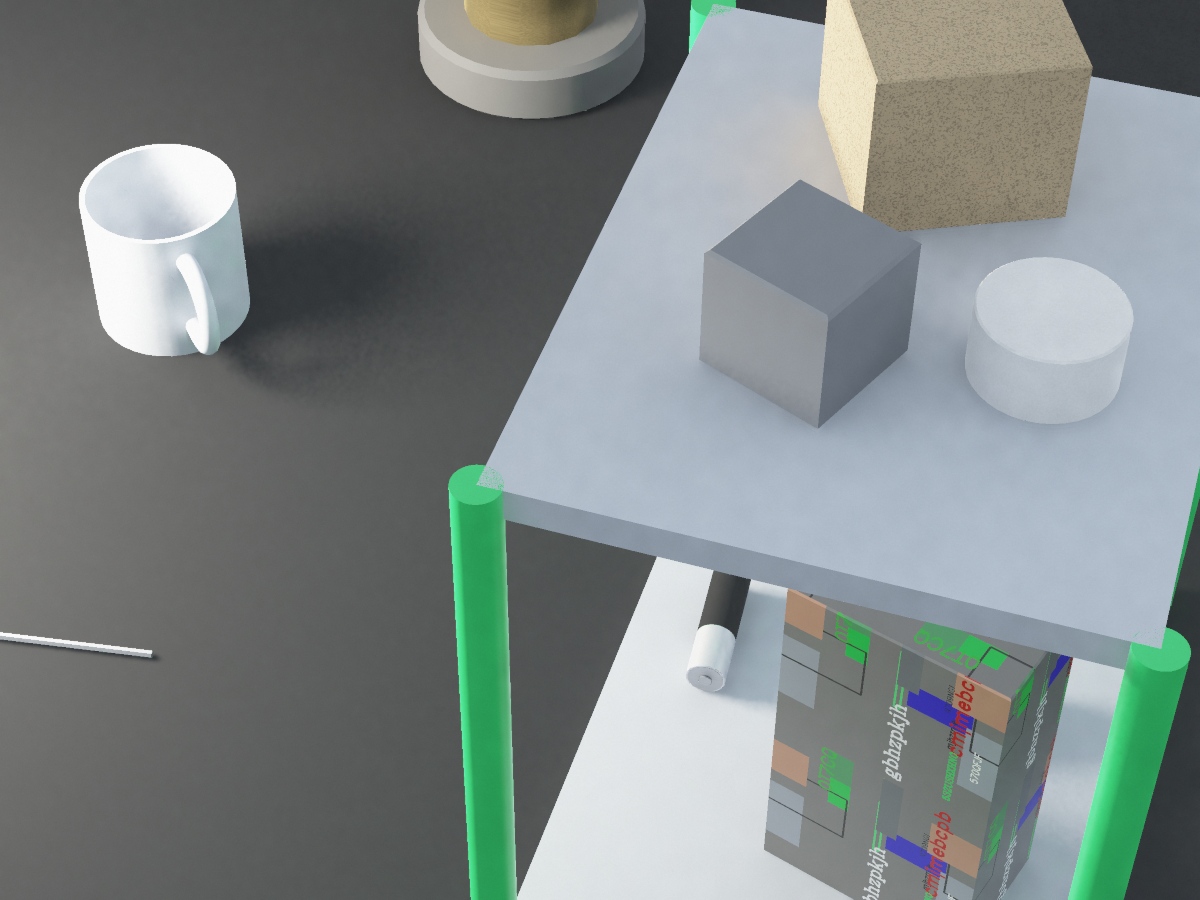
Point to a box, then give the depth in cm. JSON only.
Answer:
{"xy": [908, 753], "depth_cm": 96.5}

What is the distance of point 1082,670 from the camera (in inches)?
44.89

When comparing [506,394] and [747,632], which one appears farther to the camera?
[506,394]

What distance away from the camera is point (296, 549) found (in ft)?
3.964

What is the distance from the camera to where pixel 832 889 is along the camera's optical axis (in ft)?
3.462

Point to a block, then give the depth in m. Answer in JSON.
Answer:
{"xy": [808, 302], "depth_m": 0.820}

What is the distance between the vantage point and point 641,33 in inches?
57.36

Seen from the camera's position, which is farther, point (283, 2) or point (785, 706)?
point (283, 2)

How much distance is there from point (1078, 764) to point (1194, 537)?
0.557 feet

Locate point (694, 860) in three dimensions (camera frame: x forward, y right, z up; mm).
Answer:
(1065, 41, -176)

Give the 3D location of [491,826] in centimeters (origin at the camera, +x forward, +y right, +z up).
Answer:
(95.6, -4.2, -14.5)

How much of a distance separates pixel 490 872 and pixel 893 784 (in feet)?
0.535

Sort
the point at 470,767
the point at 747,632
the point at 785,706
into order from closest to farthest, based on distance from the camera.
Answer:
the point at 470,767
the point at 785,706
the point at 747,632

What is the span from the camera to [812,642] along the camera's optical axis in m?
0.958

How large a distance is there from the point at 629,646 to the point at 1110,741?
36.6 cm

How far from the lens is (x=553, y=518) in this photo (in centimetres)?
83.3

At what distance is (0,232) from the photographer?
137.2 cm

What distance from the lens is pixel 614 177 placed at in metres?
1.409

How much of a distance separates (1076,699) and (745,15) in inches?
13.71
